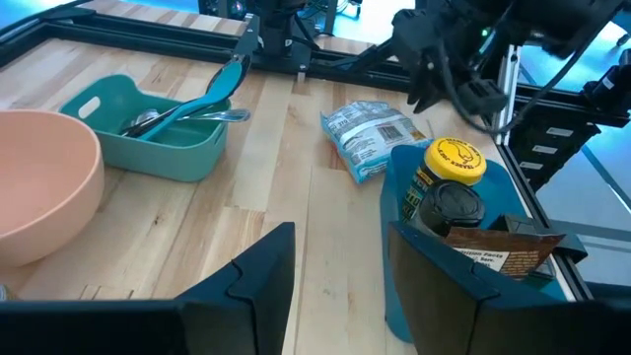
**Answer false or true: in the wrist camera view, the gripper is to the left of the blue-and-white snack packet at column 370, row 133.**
true

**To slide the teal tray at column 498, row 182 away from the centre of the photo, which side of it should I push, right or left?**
left

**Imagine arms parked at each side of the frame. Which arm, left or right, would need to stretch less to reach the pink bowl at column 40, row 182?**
left

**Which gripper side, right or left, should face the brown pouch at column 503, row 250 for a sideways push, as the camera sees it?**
right

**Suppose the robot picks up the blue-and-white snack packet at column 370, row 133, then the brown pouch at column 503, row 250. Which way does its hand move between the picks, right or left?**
right

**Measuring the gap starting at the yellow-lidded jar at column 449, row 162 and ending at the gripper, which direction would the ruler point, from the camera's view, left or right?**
left

